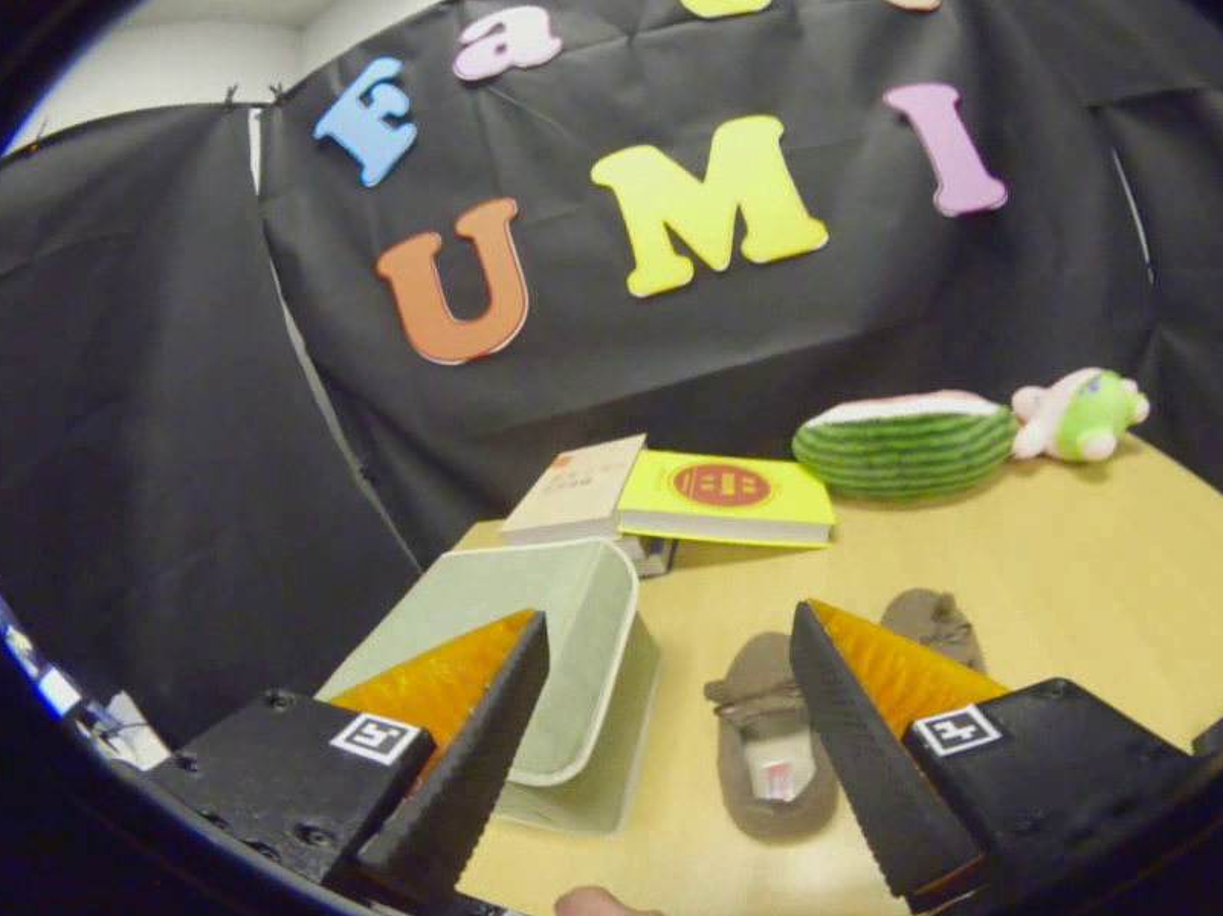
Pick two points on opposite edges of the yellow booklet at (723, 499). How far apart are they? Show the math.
Physical size ≈ 26.0 cm
Opposite edges: (623, 491), (831, 508)
Size in pixels = √((831 − 623)² + (508 − 491)²) = 209 px
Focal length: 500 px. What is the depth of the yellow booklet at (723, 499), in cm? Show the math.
Distance = focal length × physical size ÷ size in pixels = 500 × 26.0 ÷ 209 = 62.2 cm
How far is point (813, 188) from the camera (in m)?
0.755
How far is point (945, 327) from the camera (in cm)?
79.7
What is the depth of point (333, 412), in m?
0.956
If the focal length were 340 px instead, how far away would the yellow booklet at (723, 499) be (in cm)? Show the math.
Distance = focal length × physical size ÷ size in pixels = 340 × 26.0 ÷ 209 = 42.3 cm
